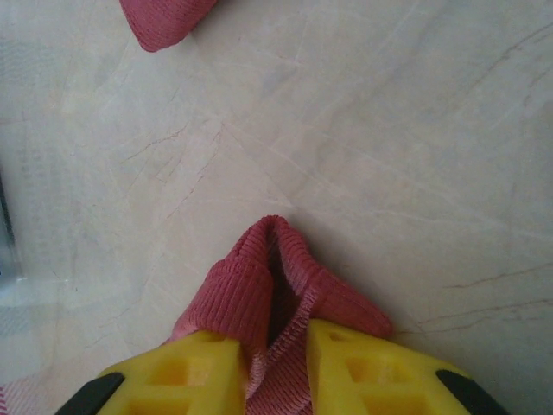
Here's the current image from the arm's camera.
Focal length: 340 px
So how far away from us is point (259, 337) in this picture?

3.2 inches

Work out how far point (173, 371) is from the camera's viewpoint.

2.8 inches

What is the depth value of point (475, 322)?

2.7 inches

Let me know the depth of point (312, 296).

3.3 inches

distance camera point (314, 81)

3.5 inches

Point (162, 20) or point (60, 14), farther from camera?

point (60, 14)

